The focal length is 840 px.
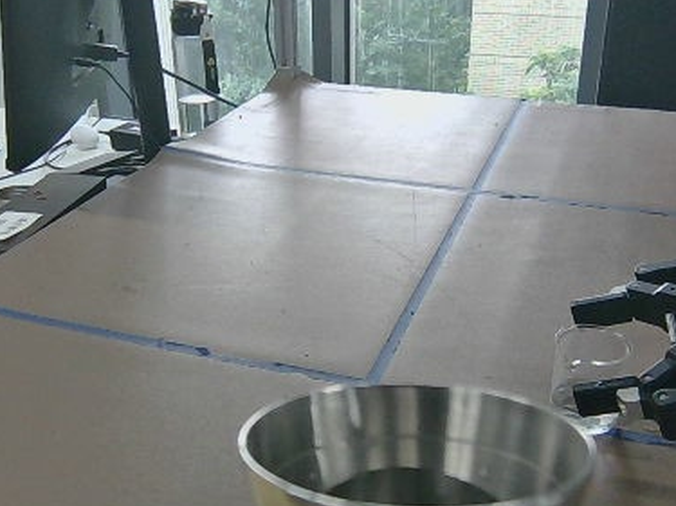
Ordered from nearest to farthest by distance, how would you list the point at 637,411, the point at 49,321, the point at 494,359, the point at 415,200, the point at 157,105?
the point at 637,411 < the point at 494,359 < the point at 49,321 < the point at 415,200 < the point at 157,105

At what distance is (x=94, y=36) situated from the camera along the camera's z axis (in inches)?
44.46

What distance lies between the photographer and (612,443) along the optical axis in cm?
54.7

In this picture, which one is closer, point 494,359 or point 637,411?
point 637,411

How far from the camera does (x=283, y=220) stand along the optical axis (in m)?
0.882

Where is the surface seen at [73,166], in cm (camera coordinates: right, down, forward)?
(-38.2, -12.5, 121.3)

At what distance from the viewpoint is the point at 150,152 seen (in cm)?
117.4

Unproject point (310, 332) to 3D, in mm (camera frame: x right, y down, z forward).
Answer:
(-22, 65, 679)

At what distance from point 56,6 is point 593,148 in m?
0.679

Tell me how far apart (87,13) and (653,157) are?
0.740m

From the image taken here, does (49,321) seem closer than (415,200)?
Yes

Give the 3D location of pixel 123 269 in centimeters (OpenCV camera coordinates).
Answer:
(-19.9, 1.5, 78.0)

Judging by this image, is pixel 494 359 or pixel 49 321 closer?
pixel 494 359

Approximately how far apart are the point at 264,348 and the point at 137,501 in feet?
0.601

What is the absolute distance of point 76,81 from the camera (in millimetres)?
1070

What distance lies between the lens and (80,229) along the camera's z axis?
859 mm

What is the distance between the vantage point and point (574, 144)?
1.096 m

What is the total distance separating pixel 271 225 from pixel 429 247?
167mm

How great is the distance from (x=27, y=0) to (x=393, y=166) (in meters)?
0.447

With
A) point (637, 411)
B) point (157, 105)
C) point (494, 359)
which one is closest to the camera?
point (637, 411)

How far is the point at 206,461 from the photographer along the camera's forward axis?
0.534m

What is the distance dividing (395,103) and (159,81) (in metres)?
0.355

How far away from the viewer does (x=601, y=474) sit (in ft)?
1.708
